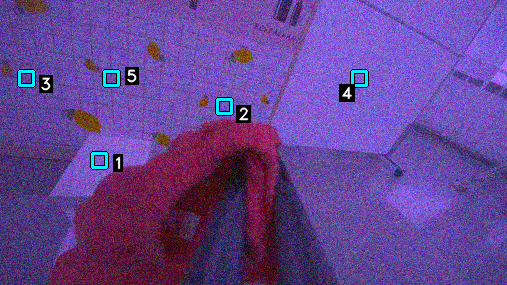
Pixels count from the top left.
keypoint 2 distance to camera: 741 millimetres
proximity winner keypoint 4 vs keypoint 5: keypoint 5
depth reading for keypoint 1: 614 millimetres
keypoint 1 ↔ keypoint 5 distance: 254 millimetres
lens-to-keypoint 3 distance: 533 millimetres
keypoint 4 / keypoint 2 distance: 665 millimetres
